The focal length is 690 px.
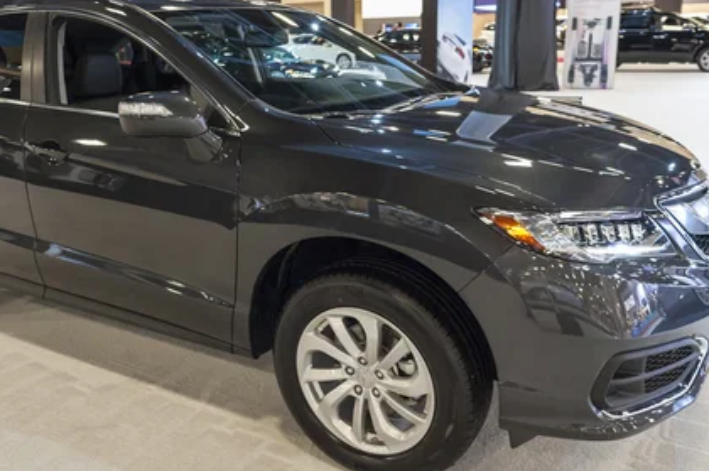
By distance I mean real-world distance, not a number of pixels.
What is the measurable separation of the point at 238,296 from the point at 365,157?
2.16 feet

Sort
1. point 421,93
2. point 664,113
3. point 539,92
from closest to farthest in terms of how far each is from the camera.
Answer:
point 421,93, point 664,113, point 539,92

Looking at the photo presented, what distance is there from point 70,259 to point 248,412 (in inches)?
36.1

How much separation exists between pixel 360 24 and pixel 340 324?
103ft

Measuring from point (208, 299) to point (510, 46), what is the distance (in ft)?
32.6

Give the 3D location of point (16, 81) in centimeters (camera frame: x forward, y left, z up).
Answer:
(272, 138, 63)

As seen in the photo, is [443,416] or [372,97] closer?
[443,416]

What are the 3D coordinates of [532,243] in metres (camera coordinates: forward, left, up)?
(1.82, -0.46, -0.02)

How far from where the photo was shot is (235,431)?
2470 millimetres

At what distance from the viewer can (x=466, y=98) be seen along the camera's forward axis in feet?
9.17

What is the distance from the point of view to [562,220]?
1.84 m

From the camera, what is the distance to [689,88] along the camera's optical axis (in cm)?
1314

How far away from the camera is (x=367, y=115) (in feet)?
7.67

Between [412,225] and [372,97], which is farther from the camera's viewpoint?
[372,97]

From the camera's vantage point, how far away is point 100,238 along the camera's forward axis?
254 cm

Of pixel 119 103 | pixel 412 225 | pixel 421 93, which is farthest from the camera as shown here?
pixel 421 93

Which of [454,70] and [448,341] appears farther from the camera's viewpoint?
[454,70]

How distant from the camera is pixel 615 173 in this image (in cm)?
202

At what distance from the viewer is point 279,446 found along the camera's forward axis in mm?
2390

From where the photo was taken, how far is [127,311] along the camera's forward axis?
103 inches

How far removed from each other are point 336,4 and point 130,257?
24.7 meters

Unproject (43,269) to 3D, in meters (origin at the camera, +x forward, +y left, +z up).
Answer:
(2.77, 1.27, -0.14)

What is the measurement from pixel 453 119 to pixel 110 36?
1.38 metres
